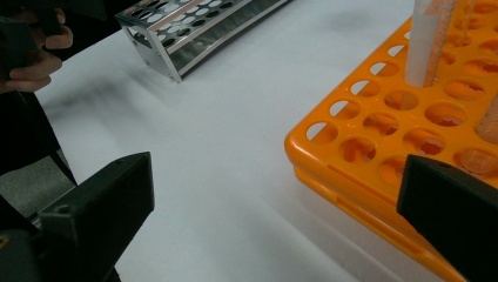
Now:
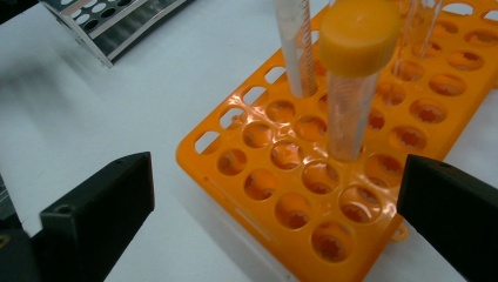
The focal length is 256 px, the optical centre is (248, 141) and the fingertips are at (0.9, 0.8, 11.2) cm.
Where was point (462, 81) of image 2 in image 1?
out of view
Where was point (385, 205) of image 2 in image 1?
out of view
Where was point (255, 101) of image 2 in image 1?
[366, 93]
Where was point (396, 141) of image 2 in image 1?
out of view
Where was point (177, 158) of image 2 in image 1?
[288, 148]
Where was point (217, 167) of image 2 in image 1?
[340, 155]
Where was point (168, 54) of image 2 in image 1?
[239, 68]
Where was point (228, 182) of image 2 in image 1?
[358, 169]
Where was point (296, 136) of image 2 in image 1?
[431, 121]
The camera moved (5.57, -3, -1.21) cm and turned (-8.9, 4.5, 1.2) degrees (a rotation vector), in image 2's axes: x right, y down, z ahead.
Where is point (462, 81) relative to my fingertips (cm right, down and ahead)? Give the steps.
In image 1: out of view, so can't triangulate
Estimated depth ~ 14.4 cm
Right of the camera ~ 12.2 cm
Down from the camera ~ -3.4 cm
Offset = (right, down, depth) - fingertips = (12.2, -3.4, 14.4) - (0.9, 0.8, 11.2) = (11.3, -4.2, 3.2) cm
Between the fingers? no
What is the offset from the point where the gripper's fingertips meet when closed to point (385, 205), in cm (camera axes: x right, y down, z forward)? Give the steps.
In image 1: out of view, so can't triangulate
Estimated depth ~ 11.9 cm
Right of the camera = (x - centre x) * depth / focal length = (385 - 248) * 11.9 / 256 = 6.4 cm
Down from the camera = (y - centre y) * depth / focal length = (205 - 141) * 11.9 / 256 = 3.0 cm
Offset = (right, down, depth) - fingertips = (6.4, 3.0, 11.9) - (0.9, 0.8, 11.2) = (5.5, 2.2, 0.7) cm
Between the fingers? no
